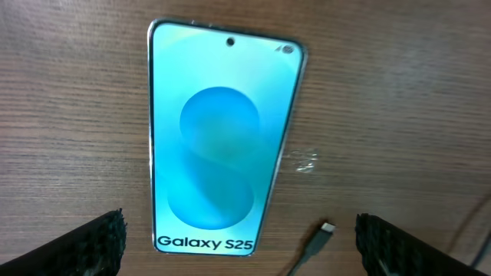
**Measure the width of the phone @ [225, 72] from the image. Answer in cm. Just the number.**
7.1

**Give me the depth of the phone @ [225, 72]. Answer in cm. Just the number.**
11.6

